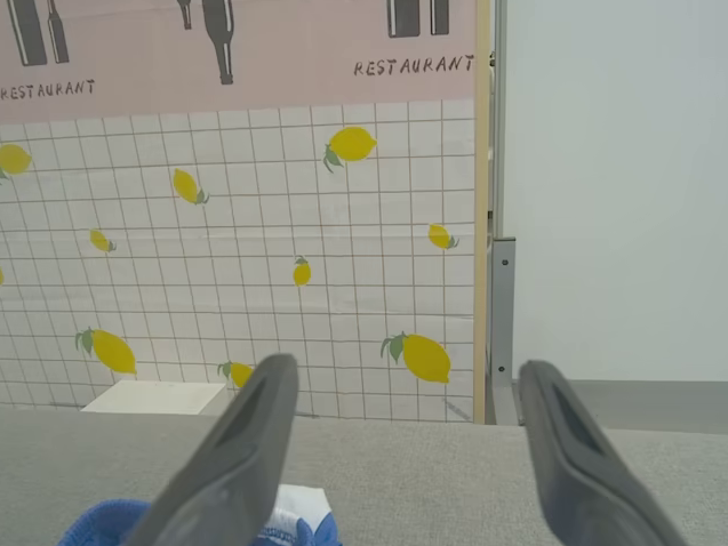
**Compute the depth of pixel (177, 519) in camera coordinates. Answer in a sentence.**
Looking through the camera, pixel (177, 519) is about 2.9 inches away.

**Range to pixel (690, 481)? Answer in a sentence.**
Pixel (690, 481) sits 14.3 inches from the camera.

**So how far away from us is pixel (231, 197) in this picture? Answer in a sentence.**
Pixel (231, 197) lies at roughly 37.7 inches from the camera.

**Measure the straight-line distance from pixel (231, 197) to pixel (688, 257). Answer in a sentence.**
In the real scene, pixel (231, 197) and pixel (688, 257) are separated by 32.1 inches, point to point.

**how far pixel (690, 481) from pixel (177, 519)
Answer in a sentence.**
Measured point to point, pixel (690, 481) and pixel (177, 519) are 15.6 inches apart.

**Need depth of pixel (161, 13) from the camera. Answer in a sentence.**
Pixel (161, 13) has a depth from the camera of 35.3 inches.

